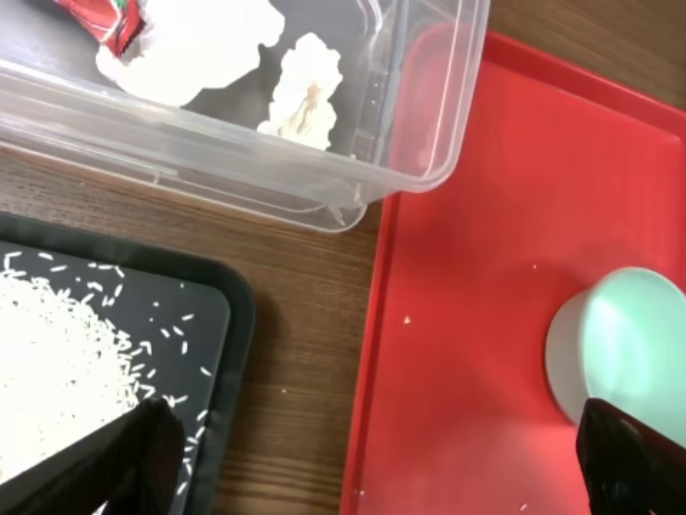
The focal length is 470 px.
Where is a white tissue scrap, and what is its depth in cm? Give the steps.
Location: (190, 55)
Edges: (97, 53), (257, 53)
Apparent size = 257 − 97 = 160 px
Physical size ≈ 7.8 cm
Distance from the camera = focal length × physical size / apparent size = 470 × 7.8 / 160 = 22.9 cm
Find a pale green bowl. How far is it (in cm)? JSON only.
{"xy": [629, 349], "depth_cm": 33.0}
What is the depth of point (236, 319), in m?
0.25
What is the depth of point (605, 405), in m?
0.09
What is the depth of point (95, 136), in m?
0.23
